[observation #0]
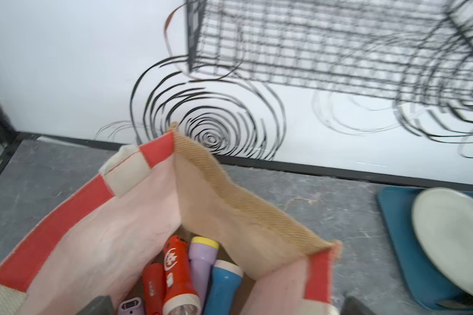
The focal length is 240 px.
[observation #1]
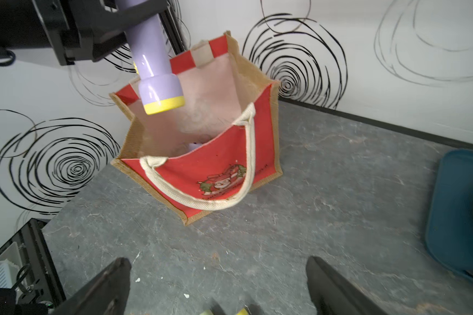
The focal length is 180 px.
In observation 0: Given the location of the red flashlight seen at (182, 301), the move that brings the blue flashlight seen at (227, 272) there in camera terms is 5.5 cm to the left, 1.0 cm down and 5.6 cm back.
